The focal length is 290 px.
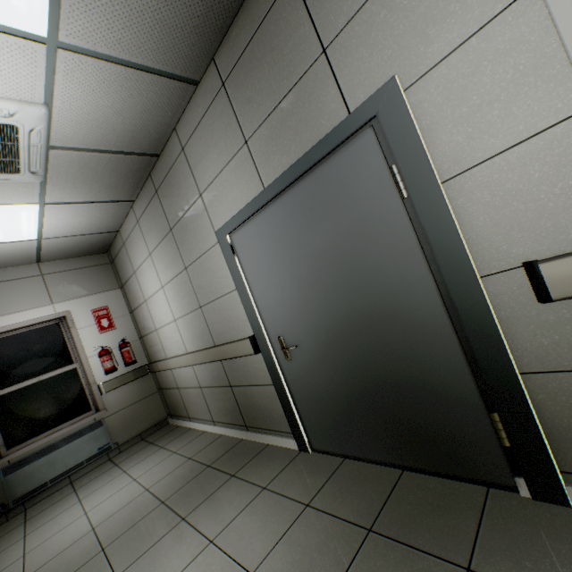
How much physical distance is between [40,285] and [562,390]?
6058mm

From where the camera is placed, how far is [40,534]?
2.96 m

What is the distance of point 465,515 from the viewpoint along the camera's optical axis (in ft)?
4.84

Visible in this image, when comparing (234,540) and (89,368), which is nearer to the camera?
(234,540)

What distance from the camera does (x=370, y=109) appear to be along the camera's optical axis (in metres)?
1.49

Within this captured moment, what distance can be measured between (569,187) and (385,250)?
0.77 metres

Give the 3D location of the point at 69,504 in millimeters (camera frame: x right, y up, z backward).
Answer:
(-2592, -2613, -3420)

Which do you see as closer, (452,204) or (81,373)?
(452,204)

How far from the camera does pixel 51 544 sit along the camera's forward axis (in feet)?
8.87

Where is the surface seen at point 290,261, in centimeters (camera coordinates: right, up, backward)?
(3, 19, -216)

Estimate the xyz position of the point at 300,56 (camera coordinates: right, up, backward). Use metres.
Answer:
(0.09, 1.38, -1.72)

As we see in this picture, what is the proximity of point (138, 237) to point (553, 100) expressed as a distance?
431 centimetres

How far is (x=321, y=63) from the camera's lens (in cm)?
165

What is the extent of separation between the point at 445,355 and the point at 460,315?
0.25 m

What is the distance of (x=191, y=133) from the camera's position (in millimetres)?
2641

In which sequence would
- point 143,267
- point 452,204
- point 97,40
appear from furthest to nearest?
point 143,267 > point 97,40 > point 452,204

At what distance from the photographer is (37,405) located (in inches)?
166

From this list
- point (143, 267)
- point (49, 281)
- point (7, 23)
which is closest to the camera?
point (7, 23)

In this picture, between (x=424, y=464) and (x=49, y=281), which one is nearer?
(x=424, y=464)

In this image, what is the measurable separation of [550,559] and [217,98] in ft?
10.8

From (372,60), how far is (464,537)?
2396 mm

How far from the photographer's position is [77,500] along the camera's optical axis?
343cm

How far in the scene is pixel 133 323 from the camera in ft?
17.1
